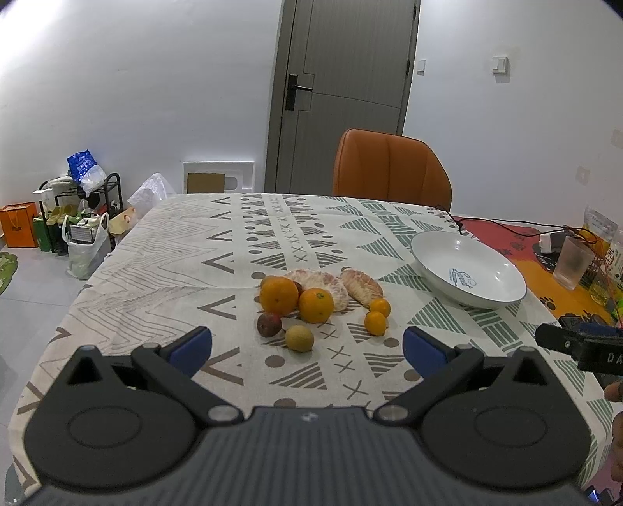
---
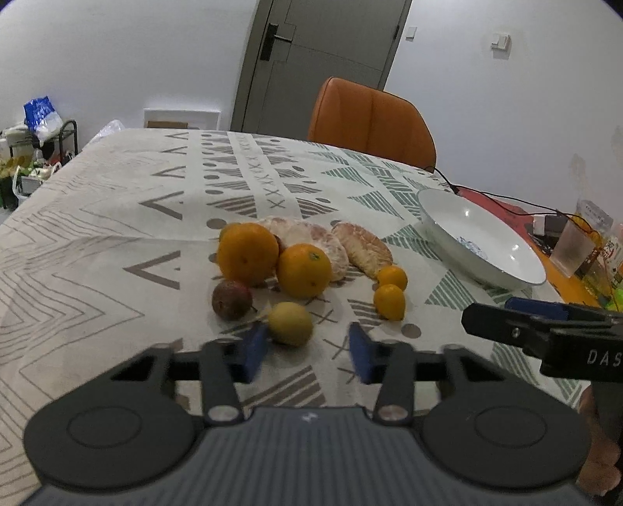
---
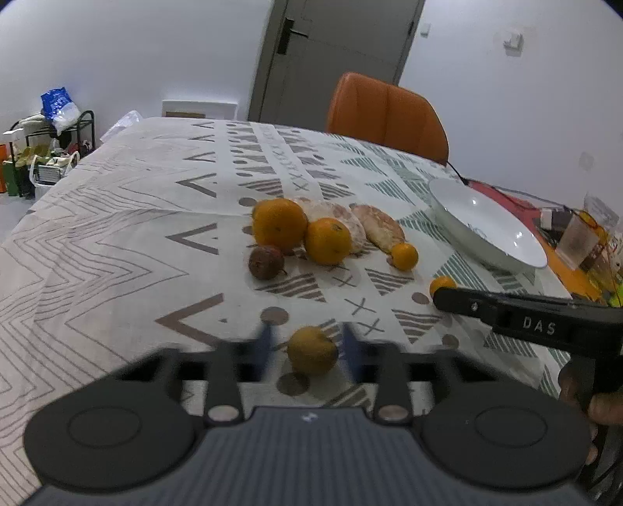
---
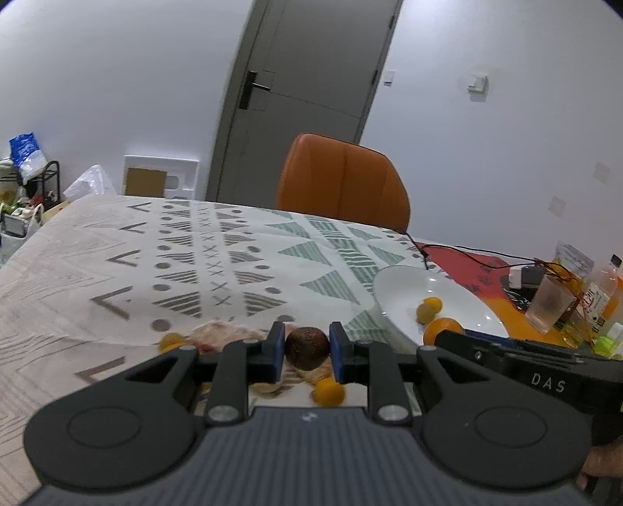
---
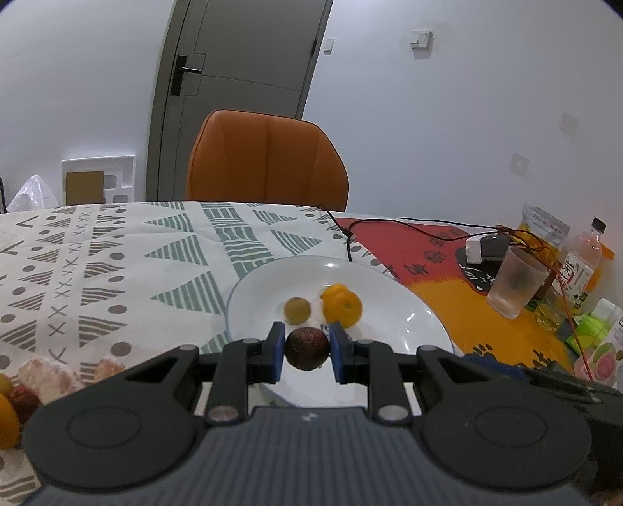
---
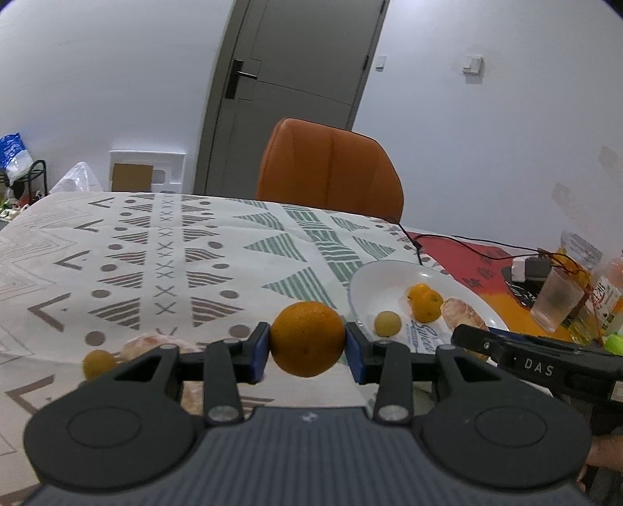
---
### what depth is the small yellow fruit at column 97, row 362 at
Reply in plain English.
The distance from the camera to the small yellow fruit at column 97, row 362 is 6 in.

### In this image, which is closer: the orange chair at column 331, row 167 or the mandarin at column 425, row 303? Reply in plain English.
Checking the orange chair at column 331, row 167 against the mandarin at column 425, row 303, the one with less depth is the mandarin.

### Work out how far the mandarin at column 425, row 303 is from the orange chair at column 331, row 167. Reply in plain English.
Straight-line distance, the mandarin at column 425, row 303 to the orange chair at column 331, row 167: 25 in.

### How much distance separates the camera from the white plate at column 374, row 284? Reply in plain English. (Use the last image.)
The distance from the camera to the white plate at column 374, row 284 is 12 in.

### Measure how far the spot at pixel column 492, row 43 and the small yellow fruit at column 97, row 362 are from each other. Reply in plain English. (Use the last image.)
The vector from the spot at pixel column 492, row 43 to the small yellow fruit at column 97, row 362 has a length of 55 in.

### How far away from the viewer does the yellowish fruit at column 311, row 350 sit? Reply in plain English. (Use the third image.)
Relative to the camera, the yellowish fruit at column 311, row 350 sits at a depth of 6 in.

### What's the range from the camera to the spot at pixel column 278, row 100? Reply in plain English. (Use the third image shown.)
Measured from the camera, the spot at pixel column 278, row 100 is 62 in away.

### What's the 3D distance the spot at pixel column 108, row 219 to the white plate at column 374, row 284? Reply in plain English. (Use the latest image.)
A straight line from the spot at pixel column 108, row 219 to the white plate at column 374, row 284 would be 14 in long.

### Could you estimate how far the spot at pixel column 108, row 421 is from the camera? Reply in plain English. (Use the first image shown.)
Measured from the camera, the spot at pixel column 108, row 421 is 2 in away.

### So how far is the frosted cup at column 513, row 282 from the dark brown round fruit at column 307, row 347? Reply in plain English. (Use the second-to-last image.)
The frosted cup at column 513, row 282 and the dark brown round fruit at column 307, row 347 are 16 in apart.

